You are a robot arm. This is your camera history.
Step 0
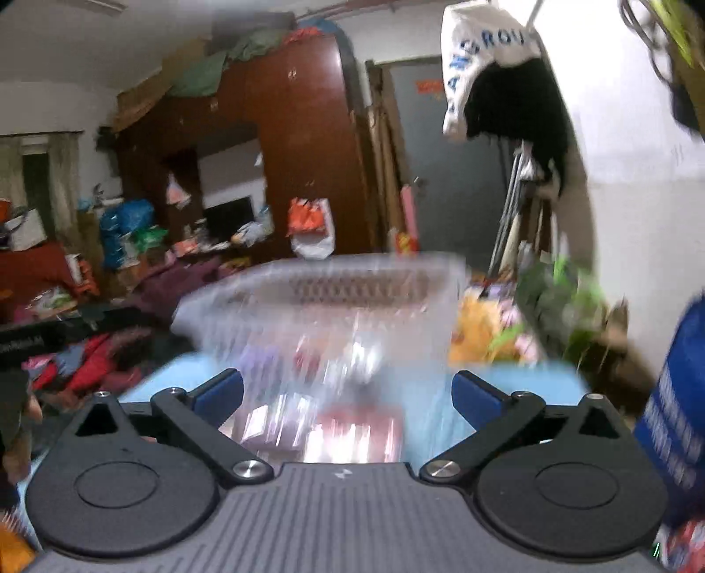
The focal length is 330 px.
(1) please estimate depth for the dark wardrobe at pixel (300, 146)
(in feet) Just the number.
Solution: 7.5
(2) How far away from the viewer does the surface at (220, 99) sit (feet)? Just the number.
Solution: 7.6
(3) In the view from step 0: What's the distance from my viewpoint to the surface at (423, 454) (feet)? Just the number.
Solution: 0.8
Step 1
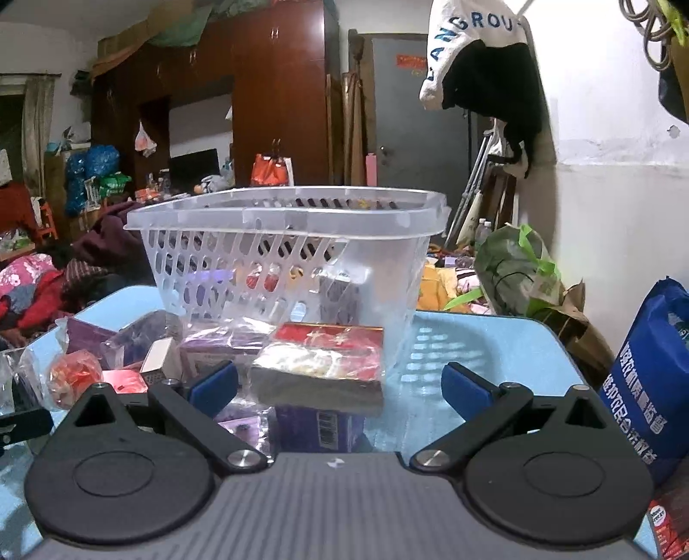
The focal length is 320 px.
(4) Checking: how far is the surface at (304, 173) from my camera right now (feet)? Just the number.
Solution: 7.4
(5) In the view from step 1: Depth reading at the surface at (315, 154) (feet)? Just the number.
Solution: 7.2
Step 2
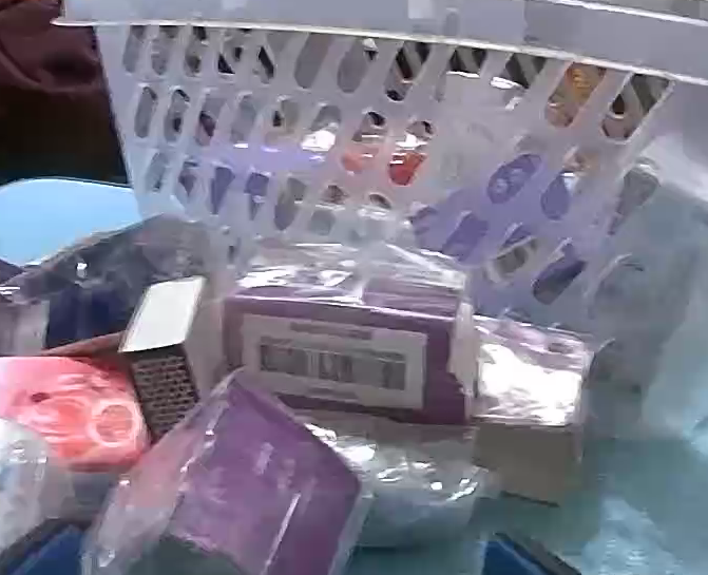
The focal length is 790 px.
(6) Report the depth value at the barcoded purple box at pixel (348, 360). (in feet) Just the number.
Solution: 0.6
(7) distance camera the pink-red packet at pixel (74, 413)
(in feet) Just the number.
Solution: 0.6
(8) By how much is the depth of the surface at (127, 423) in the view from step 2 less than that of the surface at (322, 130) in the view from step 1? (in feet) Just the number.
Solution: 6.3
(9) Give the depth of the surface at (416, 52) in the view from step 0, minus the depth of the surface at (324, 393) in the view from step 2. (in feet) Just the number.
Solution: 6.8
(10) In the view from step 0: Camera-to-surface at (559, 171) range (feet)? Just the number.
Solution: 3.3
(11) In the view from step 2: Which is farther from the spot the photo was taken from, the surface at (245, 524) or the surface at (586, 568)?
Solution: surface at (586, 568)
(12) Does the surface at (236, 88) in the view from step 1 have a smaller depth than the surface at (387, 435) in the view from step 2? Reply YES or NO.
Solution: NO
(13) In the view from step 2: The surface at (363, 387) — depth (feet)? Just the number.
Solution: 0.6
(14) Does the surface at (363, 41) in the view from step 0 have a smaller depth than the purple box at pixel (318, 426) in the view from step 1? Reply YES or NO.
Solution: NO
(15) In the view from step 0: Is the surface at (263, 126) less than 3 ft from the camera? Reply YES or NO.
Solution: NO
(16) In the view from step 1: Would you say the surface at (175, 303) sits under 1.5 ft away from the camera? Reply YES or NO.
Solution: YES
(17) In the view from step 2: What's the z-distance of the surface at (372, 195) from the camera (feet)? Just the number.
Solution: 0.8
